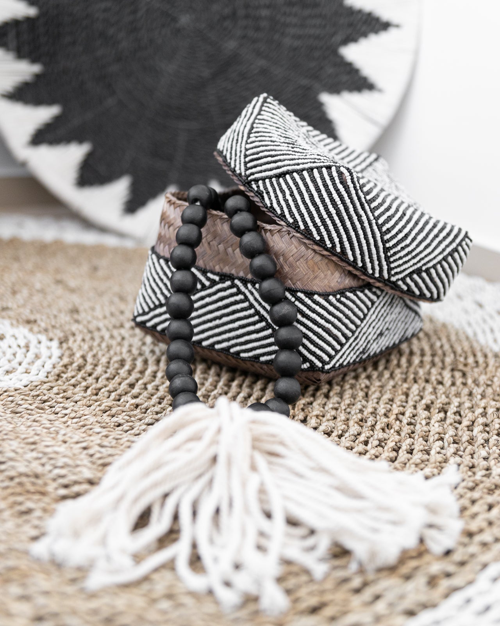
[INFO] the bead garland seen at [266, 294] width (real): 7.8 cm
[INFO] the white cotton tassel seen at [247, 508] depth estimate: 46.2 cm
